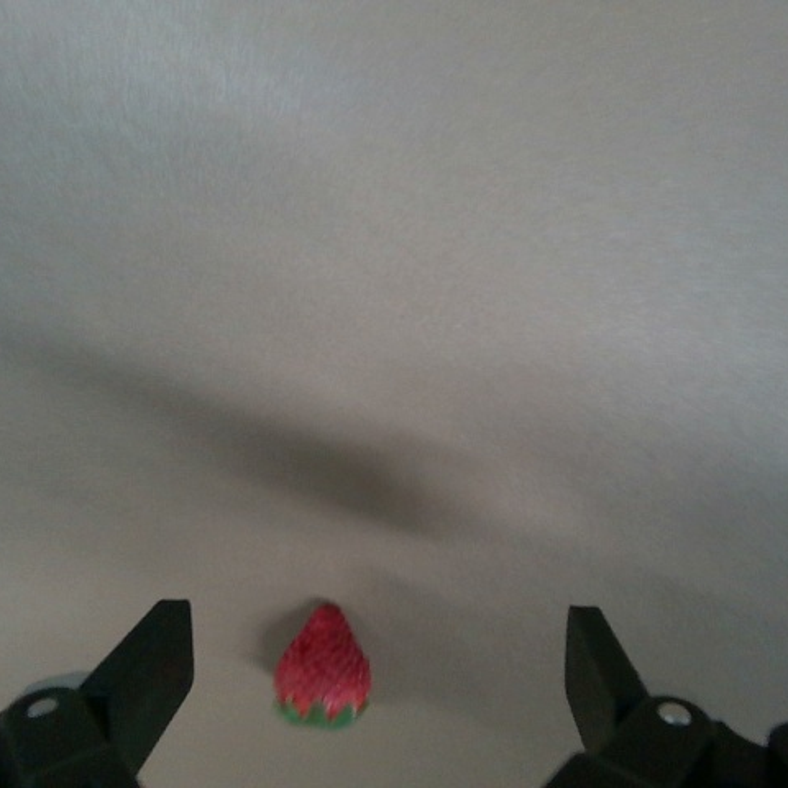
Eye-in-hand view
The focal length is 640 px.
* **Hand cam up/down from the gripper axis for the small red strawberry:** Down.
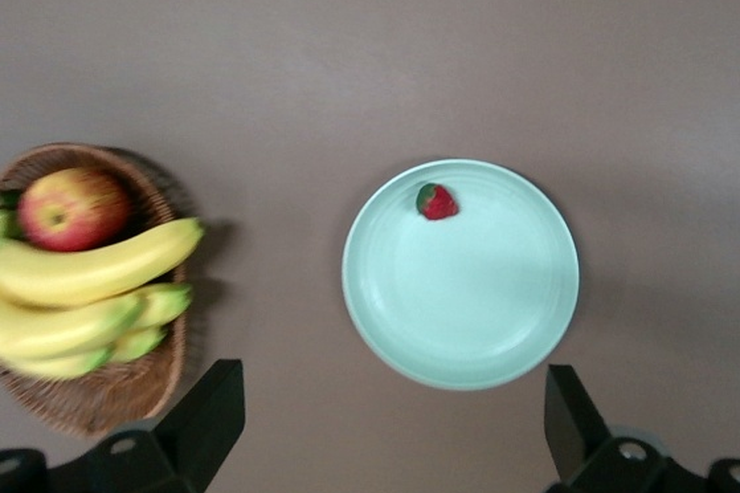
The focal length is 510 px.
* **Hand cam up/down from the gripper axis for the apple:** Up.
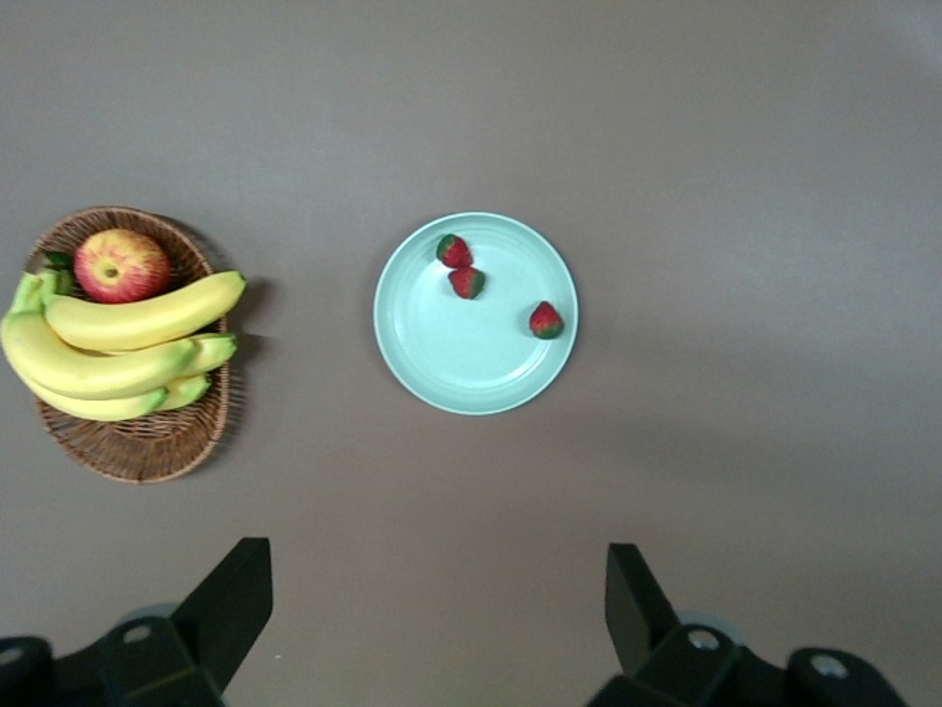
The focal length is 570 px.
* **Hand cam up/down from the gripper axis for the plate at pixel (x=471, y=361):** Up.
